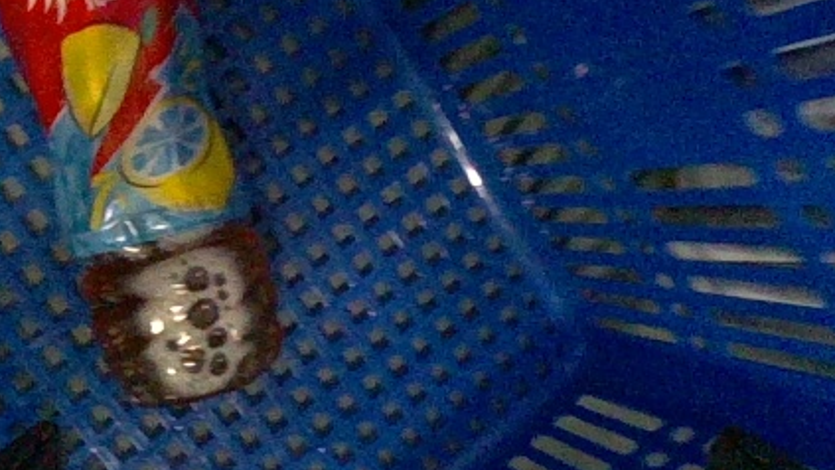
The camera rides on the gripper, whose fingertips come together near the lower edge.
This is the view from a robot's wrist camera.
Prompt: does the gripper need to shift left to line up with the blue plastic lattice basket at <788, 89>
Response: No.

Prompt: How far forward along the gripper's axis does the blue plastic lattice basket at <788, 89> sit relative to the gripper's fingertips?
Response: Estimated 4.4in.

